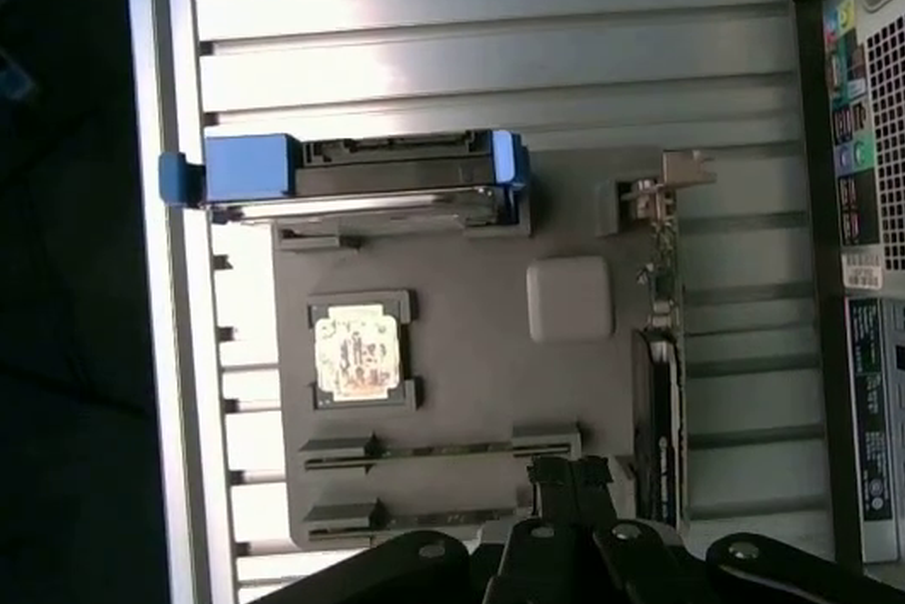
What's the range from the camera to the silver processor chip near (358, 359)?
About 0.35 metres.
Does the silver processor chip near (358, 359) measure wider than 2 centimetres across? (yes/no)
Yes.
